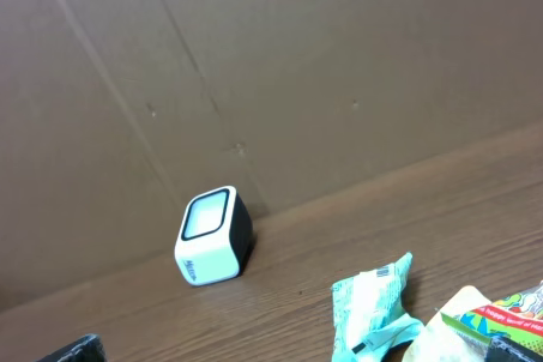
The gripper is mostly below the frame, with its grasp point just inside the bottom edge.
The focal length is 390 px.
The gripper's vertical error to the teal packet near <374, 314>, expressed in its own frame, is 13 centimetres down.
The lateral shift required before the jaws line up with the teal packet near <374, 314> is 6 centimetres right.
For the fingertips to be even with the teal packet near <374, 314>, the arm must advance 17 centimetres.
